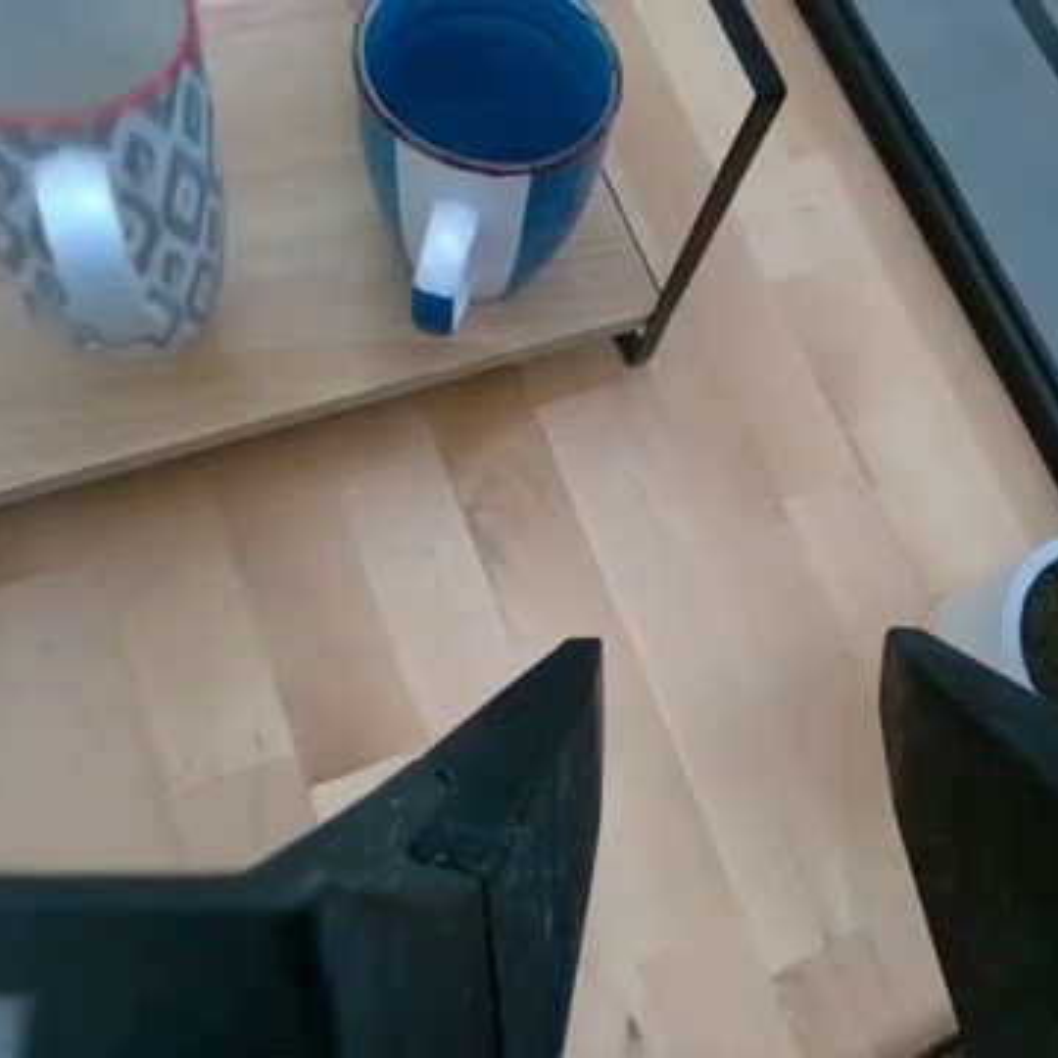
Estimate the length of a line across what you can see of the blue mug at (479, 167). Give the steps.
Actual span ≈ 7.8 cm
Edge pixels: (368, 167), (598, 167)
Span in pixels = 598 − 368 = 230 px
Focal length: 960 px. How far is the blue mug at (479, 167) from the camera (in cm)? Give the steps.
Depth = focal length × actual span ÷ span in pixels = 960 × 7.8 ÷ 230 = 32.6 cm
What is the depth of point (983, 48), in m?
2.004
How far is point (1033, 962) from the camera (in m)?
0.072
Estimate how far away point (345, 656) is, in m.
0.372
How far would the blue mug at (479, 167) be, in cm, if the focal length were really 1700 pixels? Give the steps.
Depth = focal length × actual span ÷ span in pixels = 1700 × 7.8 ÷ 230 = 57.7 cm
